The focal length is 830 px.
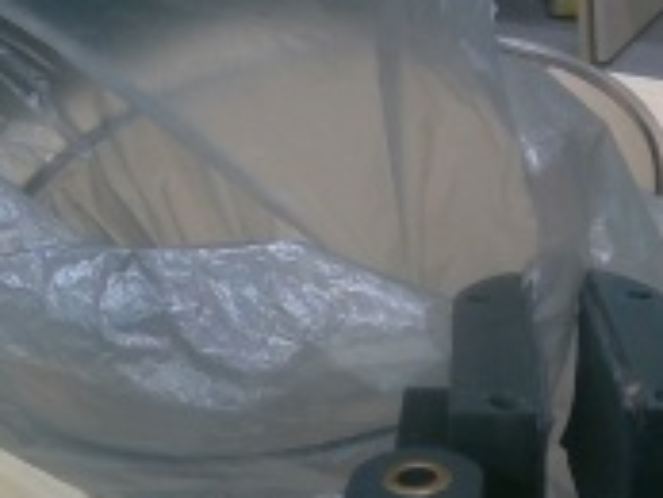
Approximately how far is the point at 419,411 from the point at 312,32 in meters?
0.097

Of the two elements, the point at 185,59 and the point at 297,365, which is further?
the point at 185,59

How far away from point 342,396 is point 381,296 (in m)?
0.019

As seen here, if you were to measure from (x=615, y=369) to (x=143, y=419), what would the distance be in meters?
0.071

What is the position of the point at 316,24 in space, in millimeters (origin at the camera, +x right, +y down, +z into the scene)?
(-2, -42, 162)

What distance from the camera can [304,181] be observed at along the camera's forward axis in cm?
16.5

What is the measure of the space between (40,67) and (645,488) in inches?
5.63

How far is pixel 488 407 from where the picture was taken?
3.02 inches

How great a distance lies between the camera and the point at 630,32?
1.896 metres

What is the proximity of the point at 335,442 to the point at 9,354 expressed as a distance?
4.9 centimetres

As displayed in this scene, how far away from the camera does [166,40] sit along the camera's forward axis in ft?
0.563

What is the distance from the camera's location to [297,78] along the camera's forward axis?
16.5 centimetres

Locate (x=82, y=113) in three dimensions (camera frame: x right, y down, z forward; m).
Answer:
(-0.048, -0.027, 0.175)

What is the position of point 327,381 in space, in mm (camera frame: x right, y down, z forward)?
(0, 20, 126)

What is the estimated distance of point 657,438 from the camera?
73mm

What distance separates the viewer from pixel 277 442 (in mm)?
129

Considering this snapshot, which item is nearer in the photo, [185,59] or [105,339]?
[105,339]

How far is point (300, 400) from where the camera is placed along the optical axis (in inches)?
4.97

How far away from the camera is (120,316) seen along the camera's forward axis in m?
0.133

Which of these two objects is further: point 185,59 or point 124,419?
point 185,59

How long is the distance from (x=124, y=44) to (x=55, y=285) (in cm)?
5.6
